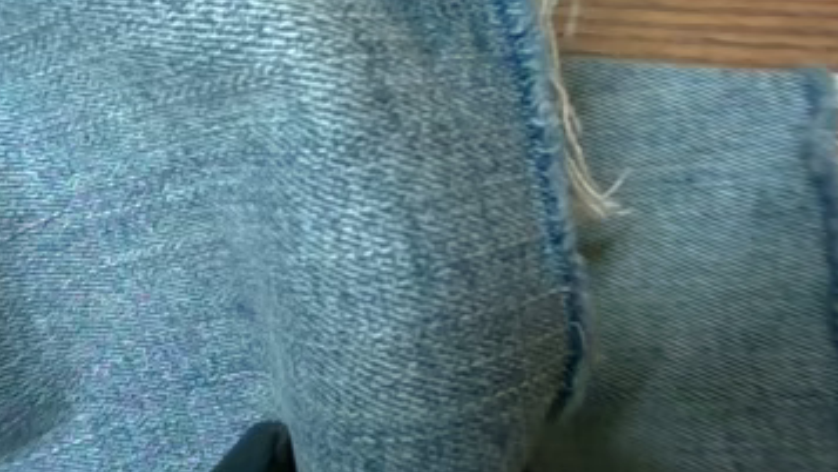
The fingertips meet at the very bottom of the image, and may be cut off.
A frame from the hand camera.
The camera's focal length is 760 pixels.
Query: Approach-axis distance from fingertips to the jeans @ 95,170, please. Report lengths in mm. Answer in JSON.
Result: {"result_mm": 27}
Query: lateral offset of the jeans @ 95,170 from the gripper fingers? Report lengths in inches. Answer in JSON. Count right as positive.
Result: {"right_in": -1.5}
